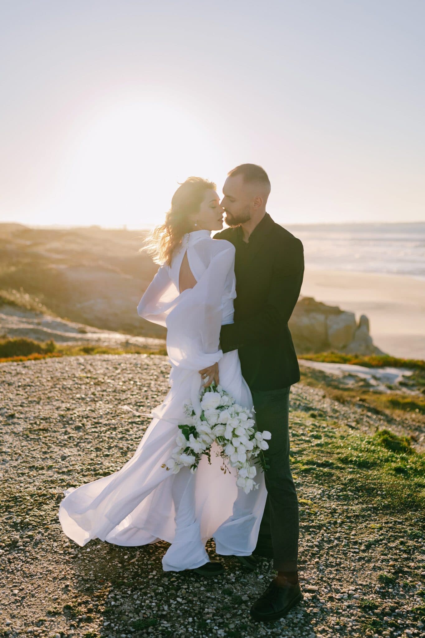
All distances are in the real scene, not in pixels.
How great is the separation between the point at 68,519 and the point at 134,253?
53718 millimetres

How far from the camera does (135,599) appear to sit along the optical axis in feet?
12.2

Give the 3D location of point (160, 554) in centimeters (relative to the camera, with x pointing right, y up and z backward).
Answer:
(-46, -208, -430)

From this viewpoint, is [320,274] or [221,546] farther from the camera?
[320,274]

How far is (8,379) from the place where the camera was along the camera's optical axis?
34.6 ft

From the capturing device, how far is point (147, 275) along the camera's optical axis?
128 ft

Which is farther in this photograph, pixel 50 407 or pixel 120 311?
pixel 120 311

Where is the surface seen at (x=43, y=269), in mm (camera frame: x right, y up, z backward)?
(-11484, 3358, -33094)

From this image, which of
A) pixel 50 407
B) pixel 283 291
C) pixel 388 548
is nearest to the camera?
pixel 283 291

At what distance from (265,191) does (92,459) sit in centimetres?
458

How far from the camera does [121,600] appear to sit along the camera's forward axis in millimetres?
3725

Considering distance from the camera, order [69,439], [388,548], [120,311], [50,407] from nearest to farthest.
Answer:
[388,548], [69,439], [50,407], [120,311]

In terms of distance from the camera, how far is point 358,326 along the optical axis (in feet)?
80.0

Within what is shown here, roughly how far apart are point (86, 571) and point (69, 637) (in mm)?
731

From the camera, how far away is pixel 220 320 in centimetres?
358

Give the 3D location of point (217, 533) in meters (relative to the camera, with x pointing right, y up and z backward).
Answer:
(0.04, -1.78, -4.03)

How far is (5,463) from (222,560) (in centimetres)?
358

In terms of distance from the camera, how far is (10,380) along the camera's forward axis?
1048 cm

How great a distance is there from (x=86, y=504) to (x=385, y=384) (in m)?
12.9

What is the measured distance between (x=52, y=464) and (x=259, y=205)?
4.63 m

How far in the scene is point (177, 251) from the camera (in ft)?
12.3

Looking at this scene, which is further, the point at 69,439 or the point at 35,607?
the point at 69,439

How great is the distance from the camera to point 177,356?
12.3ft
